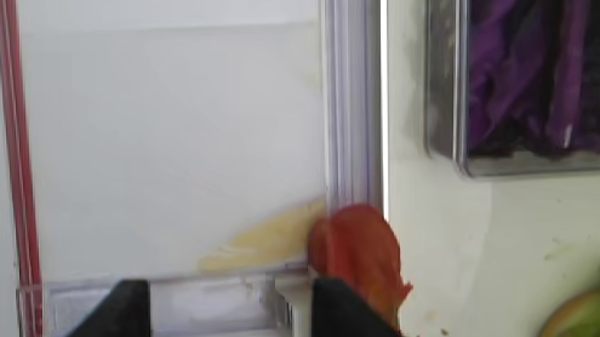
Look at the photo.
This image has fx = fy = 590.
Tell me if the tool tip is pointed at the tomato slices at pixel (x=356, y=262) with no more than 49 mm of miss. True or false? False.
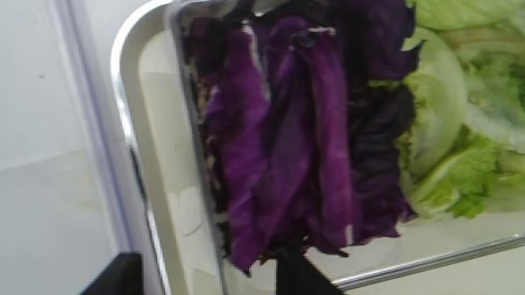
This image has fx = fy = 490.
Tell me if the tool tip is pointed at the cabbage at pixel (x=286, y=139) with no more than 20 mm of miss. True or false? False.
